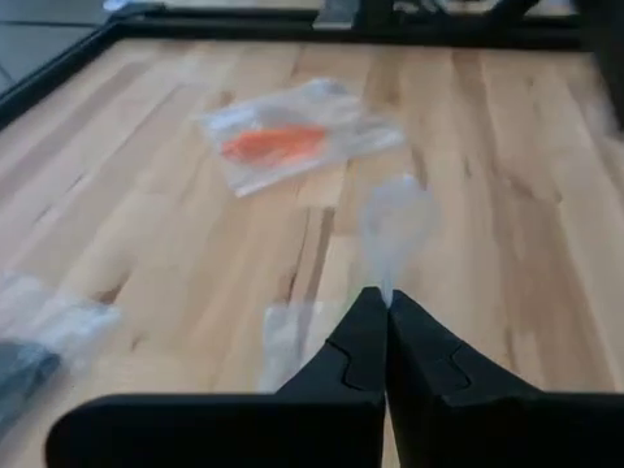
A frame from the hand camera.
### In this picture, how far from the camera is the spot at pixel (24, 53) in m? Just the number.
2.69

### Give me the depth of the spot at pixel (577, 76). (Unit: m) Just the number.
0.47

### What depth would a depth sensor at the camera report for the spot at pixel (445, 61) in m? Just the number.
0.51

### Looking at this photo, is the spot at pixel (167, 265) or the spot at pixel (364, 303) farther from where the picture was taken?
spot at pixel (167, 265)

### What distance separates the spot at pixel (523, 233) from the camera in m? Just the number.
0.30

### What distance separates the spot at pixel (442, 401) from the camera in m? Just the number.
0.06

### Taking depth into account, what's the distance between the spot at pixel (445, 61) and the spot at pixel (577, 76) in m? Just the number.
0.16

